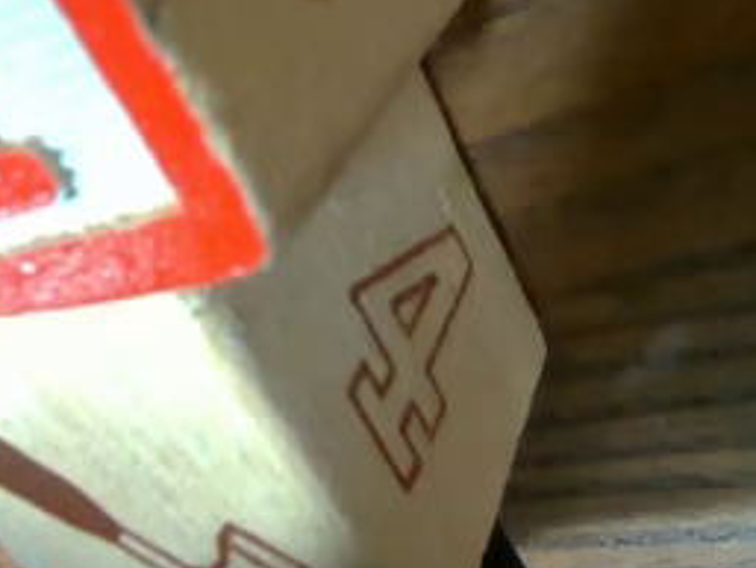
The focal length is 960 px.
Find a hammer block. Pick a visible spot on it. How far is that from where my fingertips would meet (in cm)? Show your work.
Where the fingertips would meet: pixel (424, 541), depth: about 9.5 cm
Hammer block: pixel (222, 448), depth: about 5.0 cm
Forward = object depth - fingertip depth = 5.0 - 9.5 = -4.5 cm
Right of the fingertips: about -1.1 cm
Down from the fingertips: about -2.1 cm
Straight-line distance = sqrt(forward^2 + right^2 + down^2) = sqrt((-4.5)^2 + (-1.1)^2 + (-2.1)^2) = 5.1 cm
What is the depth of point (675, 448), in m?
0.08
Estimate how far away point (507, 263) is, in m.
0.07
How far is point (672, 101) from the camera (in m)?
0.06
